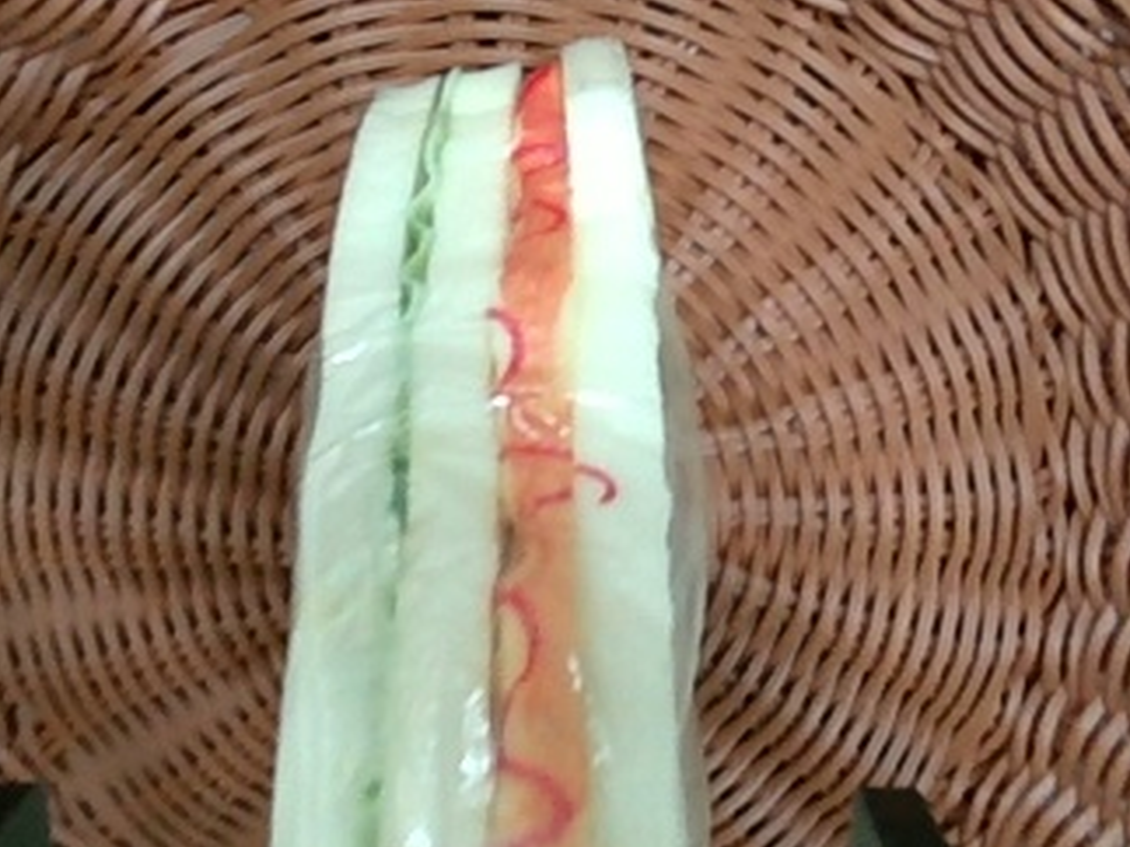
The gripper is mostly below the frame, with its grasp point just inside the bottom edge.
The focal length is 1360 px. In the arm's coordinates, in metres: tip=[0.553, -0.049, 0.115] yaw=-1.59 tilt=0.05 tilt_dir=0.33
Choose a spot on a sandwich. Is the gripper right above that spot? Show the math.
Sandwich: pixel (484, 565)
Where the gripper would land: (461, 806)
Offset right in the image ≈ 0.003 m
Offset up in the image ≈ 0.028 m
Image right, in the arm's axes = (cos(yaw), sin(yaw)) = (cos(-1.59), sin(-1.59)) = (-0.019, -1.000)
Image up, in the arm's axes = (-sin(yaw), cos(yaw)) = (1.000, -0.019)
Move = offset right · image right + offset up · image up = 0.003 · (-0.019, -1.000) + 0.028 · (1.000, -0.019) = (0.028, -0.004) m
Target = tip + move = (0.553, -0.049) + (0.028, -0.004) = (0.581, -0.053) m
Length of the move = √(0.028² + (-0.004)²) = 0.028 m
Lined up (within 0.02 m)? 0.028 ≥ 0.02, so no
